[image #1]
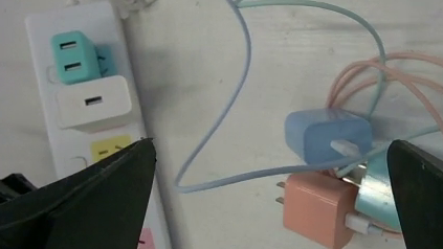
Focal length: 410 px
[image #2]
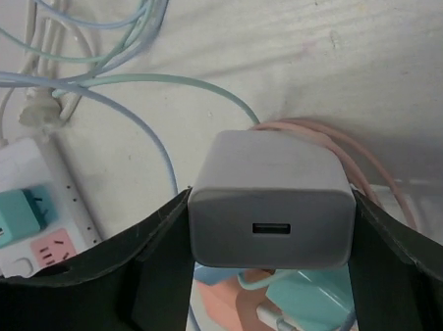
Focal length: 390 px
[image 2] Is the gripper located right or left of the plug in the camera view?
Right
